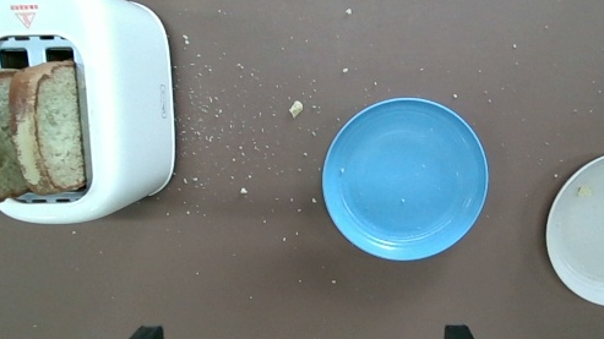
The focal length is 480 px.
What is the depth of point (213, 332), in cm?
61.8
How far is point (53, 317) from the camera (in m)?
0.616
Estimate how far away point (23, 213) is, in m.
0.432
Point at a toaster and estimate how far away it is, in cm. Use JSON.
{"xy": [26, 22], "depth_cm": 40.9}
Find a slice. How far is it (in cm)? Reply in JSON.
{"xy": [44, 93], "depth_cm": 37.0}
